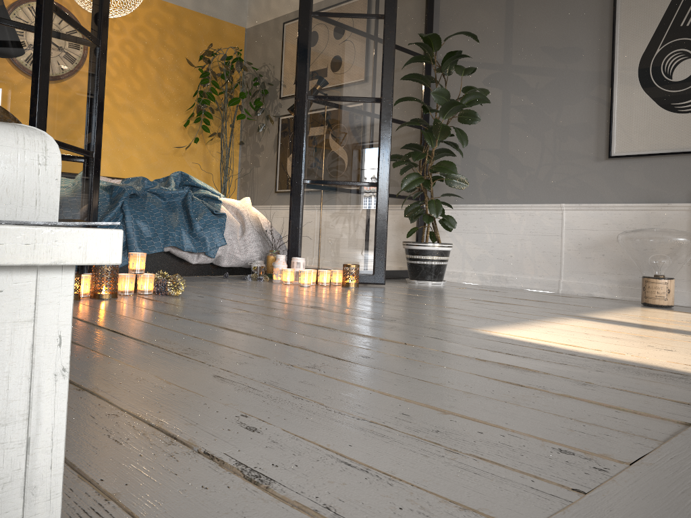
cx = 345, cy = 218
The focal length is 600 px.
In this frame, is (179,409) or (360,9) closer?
(179,409)

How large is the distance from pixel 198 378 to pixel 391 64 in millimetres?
3000

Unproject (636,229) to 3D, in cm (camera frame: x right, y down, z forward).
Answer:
(163, 6, 336)

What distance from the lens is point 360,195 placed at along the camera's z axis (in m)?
3.89

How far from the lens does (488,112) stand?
449cm

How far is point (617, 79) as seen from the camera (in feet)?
12.4

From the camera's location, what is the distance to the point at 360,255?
3.88 metres

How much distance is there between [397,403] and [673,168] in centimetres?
309

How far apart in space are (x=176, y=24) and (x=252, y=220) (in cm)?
306

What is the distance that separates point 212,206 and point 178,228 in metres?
0.46

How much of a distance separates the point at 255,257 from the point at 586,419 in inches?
123

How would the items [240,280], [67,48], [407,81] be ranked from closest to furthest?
[67,48], [240,280], [407,81]

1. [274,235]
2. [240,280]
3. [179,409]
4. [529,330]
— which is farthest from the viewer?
[274,235]

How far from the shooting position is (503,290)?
13.1 feet

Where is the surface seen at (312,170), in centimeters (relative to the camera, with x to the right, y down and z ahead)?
(-22, -31, 390)

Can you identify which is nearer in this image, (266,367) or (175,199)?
(266,367)

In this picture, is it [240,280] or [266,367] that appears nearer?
[266,367]

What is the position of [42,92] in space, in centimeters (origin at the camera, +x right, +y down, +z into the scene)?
(-122, -50, 240)

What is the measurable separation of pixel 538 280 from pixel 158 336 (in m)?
3.01

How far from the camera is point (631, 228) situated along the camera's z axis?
3.71 m

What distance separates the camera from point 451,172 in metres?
3.81

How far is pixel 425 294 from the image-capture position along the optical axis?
346cm

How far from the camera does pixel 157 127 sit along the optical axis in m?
6.07
